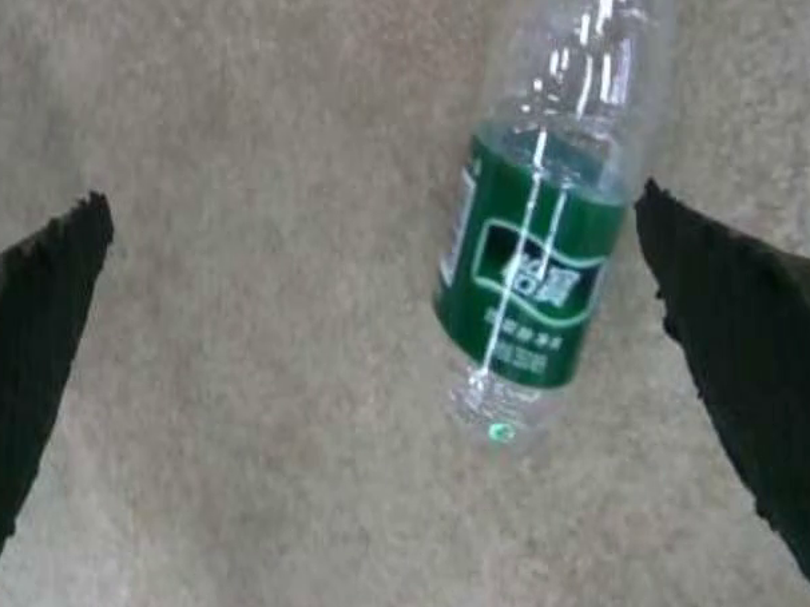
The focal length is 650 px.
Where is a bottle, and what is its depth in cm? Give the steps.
Position in the image: (559, 139)
Endpoints: (489, 79), (660, 124)
Span in pixels = √((660 - 489)² + (124 - 79)²) = 177 px
Actual span ≈ 6.2 cm
Distance = focal length · actual span / span in pixels = 650 · 6.2 / 177 = 22.8 cm
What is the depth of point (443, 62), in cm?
27.9
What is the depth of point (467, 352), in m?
0.238
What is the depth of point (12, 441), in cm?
8.9
